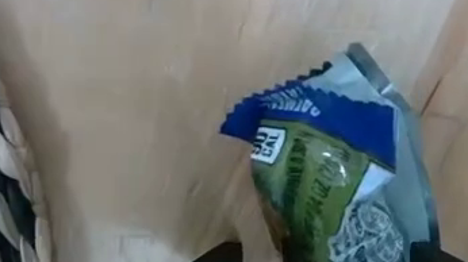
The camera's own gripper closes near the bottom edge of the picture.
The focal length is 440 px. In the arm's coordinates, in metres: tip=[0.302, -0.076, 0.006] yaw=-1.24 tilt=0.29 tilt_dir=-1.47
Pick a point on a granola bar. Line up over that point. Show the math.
Granola bar: pixel (337, 228)
Going straight down, the gripper lands at: (324, 260)
Error right in the picture ≈ -0.006 m, after correcting for the viewing angle (in raw pixels, the point is right of the landing spot)
Error up in the picture ≈ 0.021 m
Picture right, in the arm's axes = (cos(yaw), sin(yaw)) = (cos(-1.24), sin(-1.24)) = (0.325, -0.946)
Picture up, in the arm's axes = (-sin(yaw), cos(yaw)) = (0.946, 0.325)
Move = error right * picture right + error up * picture up = -0.006 * (0.325, -0.946) + 0.021 * (0.946, 0.325) = (0.018, 0.013) m
Goal = tip + move = (0.302, -0.076) + (0.018, 0.013) = (0.320, -0.063) m
Distance to move = sqrt(0.018^2 + 0.013^2) = 0.022 m
Lined up before moving (within 0.02 m)? 0.022 >= 0.02, so no
